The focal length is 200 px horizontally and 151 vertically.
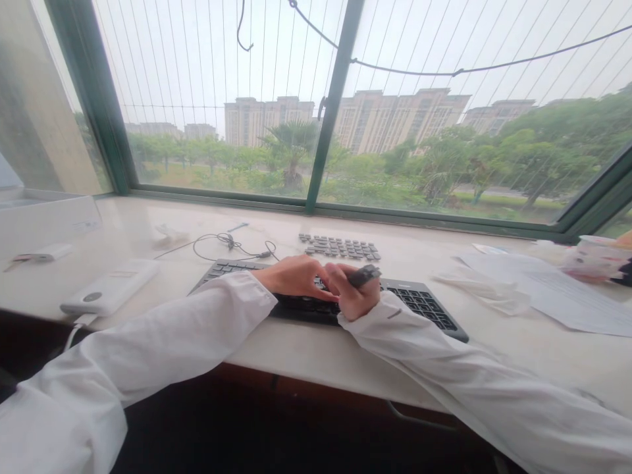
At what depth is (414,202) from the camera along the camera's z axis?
6.030m

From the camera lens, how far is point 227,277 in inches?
10.81

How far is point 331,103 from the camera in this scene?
657mm

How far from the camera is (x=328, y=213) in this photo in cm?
89.5

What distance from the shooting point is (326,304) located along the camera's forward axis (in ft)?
1.102

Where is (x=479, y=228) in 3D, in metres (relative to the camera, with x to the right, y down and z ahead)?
(0.631, -0.048, 0.956)

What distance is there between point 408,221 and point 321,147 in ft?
1.728

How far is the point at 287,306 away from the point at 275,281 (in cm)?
6.5

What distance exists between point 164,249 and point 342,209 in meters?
0.695

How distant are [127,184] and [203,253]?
2.873 feet

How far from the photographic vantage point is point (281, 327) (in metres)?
0.288

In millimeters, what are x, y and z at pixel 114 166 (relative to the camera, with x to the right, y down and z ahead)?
(-939, -440, 786)

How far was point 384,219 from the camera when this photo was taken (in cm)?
94.5

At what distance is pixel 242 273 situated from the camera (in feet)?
0.965

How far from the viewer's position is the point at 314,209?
2.870 feet

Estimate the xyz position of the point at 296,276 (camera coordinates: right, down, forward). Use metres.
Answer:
(-0.031, 0.079, 0.309)

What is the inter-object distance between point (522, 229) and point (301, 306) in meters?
1.039
